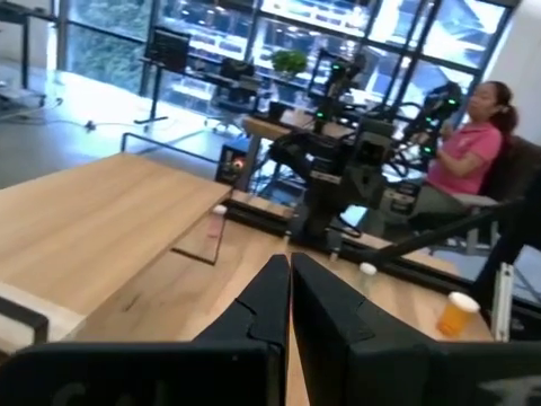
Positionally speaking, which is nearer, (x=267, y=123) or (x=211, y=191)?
(x=211, y=191)

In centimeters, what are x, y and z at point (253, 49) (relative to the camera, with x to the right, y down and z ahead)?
(-19.9, -169.5, 402.6)

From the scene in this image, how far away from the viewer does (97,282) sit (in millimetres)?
294

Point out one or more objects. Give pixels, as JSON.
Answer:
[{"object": "seated person", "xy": [470, 142]}]

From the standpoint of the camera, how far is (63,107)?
3.956 meters

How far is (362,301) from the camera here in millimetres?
74

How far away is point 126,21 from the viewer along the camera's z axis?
428.0cm

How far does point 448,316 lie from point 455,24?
3.912m

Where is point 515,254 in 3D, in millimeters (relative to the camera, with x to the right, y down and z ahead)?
(475, 100, 725)

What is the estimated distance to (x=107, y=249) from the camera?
33.9 centimetres

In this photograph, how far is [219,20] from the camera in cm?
399.8

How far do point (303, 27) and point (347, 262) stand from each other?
365.1 centimetres

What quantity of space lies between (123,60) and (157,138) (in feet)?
4.555

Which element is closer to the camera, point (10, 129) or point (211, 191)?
point (211, 191)

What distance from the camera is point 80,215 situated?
15.00 inches

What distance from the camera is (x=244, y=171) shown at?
225.9 cm

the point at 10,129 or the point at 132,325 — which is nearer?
the point at 132,325

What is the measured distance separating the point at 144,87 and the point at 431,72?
326.5 cm
